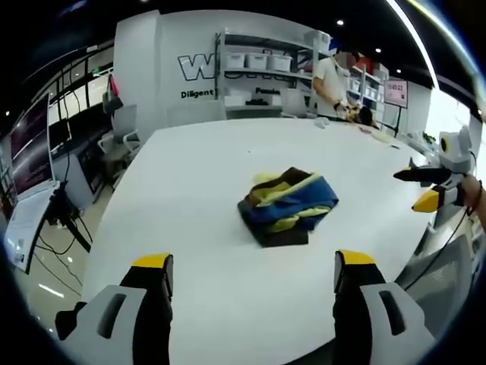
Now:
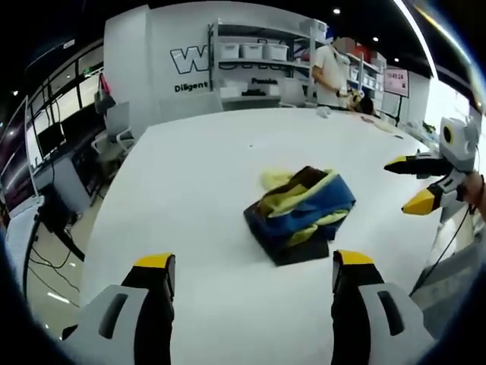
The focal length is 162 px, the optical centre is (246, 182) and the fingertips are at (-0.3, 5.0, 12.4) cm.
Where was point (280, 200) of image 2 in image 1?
[267, 193]
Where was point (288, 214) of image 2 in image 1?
[272, 204]
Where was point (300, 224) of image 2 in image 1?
[282, 214]
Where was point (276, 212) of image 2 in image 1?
[263, 203]
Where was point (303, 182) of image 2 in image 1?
[287, 180]
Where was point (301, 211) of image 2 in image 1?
[282, 202]
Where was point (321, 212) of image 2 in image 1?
[302, 206]
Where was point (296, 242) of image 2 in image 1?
[280, 229]
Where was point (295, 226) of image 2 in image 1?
[278, 214]
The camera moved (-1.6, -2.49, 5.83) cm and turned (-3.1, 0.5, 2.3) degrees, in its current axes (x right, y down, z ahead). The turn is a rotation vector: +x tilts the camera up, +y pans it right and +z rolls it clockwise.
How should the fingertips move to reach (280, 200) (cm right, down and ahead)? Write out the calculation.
Match in image 1: (267, 193)
Lens distortion: small
With the camera's turn undone = (267, 193) rotated by (3.1, -0.5, -2.3) degrees = (266, 183)
Shift in y = 183 - 200 = -17 px
Pixels from centre = 183 - 182 = 1 px
Depth = (focal length * move down - pixels from centre * move ahead) / shift = (162 * (-2.49) - 1 * 5.83) / (-17) = (-403.38 - 5.83) / (-17) = -409.21 / (-17) = 24.1 cm
Right of the camera = (x - centre x) * depth / focal length = (280 - 246) * 24.1 / 162 = 5.1 cm
Down from the camera = (y - centre y) * depth / focal length = (200 - 182) * 24.1 / 162 = 2.7 cm
Offset = (right, down, depth) - fingertips = (5.1, 2.7, 24.1) - (-0.3, 5.0, 12.4) = (5.4, -2.3, 11.7) cm
Would the fingertips close on that exact spot? no
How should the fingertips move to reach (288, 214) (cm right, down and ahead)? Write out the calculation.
Match in image 1: (272, 204)
Lens distortion: small
With the camera's turn undone = (272, 204) rotated by (3.1, -0.5, -2.3) degrees = (271, 194)
Shift in y = 194 - 214 = -20 px
Pixels from centre = 194 - 182 = 12 px
Depth = (focal length * move down - pixels from centre * move ahead) / shift = (162 * (-2.49) - 12 * 5.83) / (-20) = (-403.38 - 69.96) / (-20) = -473.34 / (-20) = 23.7 cm
Right of the camera ≈ 6.4 cm
Down from the camera ≈ 4.8 cm
Offset = (right, down, depth) - fingertips = (6.4, 4.8, 23.7) - (-0.3, 5.0, 12.4) = (6.7, -0.2, 11.3) cm
Would the fingertips close on that exact spot? no
